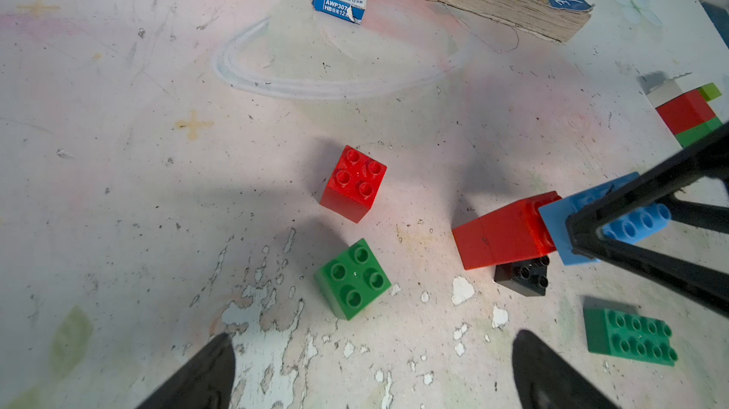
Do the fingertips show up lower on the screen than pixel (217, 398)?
No
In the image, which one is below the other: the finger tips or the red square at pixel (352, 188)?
The finger tips
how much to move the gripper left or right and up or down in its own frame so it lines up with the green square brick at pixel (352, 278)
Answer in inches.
Left 0.5 in and down 1.7 in
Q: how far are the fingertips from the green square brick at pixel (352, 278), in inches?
Roughly 3.0 in
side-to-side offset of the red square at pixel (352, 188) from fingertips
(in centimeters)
Left 1.4 cm
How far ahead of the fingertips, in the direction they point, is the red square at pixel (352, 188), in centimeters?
Roughly 10.2 cm
